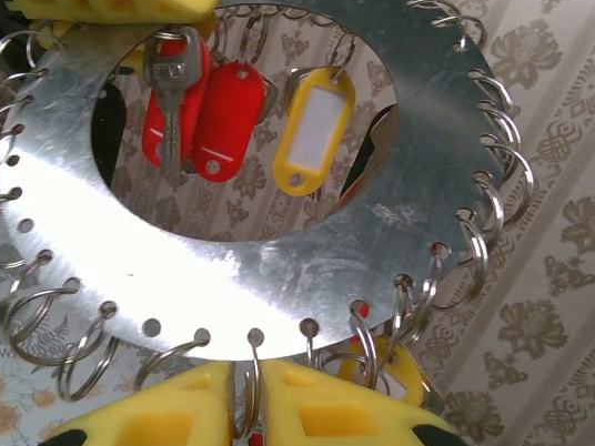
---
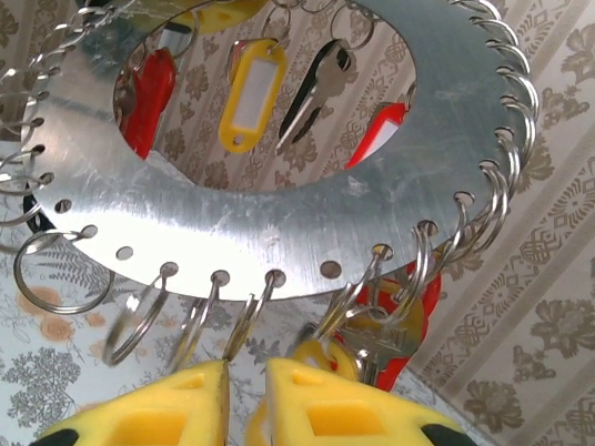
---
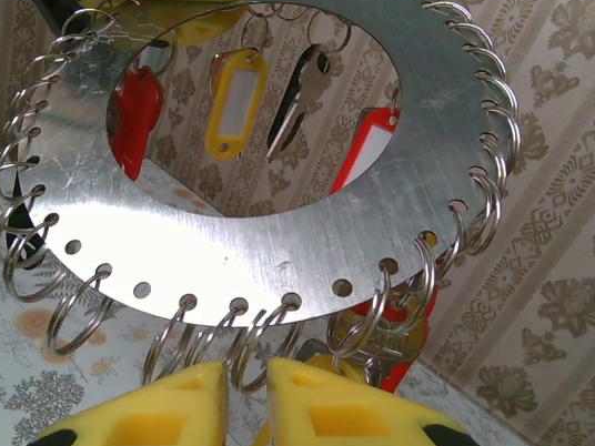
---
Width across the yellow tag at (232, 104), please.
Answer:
1.9 cm
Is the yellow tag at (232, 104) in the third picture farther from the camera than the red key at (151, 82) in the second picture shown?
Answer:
yep
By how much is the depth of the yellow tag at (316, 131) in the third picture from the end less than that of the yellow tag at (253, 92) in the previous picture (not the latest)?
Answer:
2.6 cm
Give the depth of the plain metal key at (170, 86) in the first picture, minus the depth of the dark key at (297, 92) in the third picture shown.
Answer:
-2.8 cm
